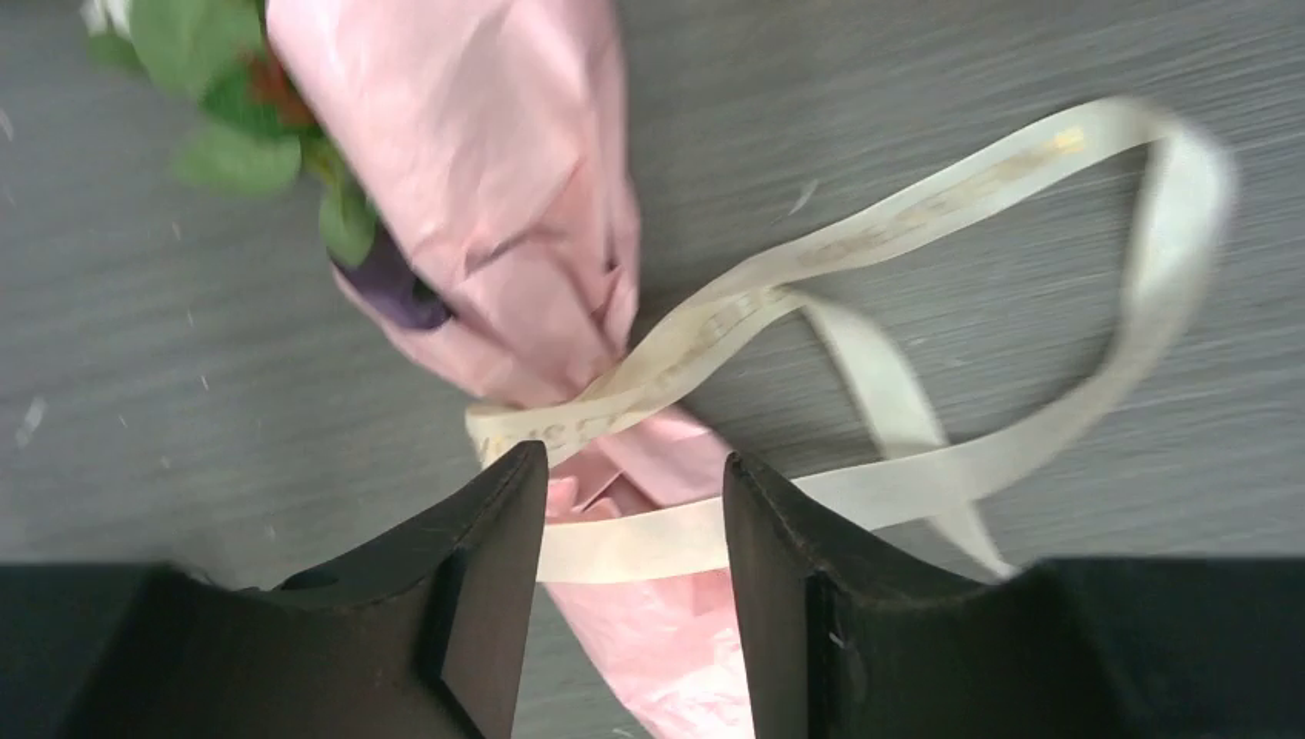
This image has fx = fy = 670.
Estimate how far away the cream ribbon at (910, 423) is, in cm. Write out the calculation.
Physical size ≈ 15.2 cm
Endpoints: (819, 230), (974, 557)
Size in pixels = sqrt((974 - 819)^2 + (557 - 230)^2) = 362 px
Distance from the camera = focal length * physical size / size in pixels = 670 * 15.2 / 362 = 28.1 cm
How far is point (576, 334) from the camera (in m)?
0.218
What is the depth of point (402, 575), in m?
0.075
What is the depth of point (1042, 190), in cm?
24.9
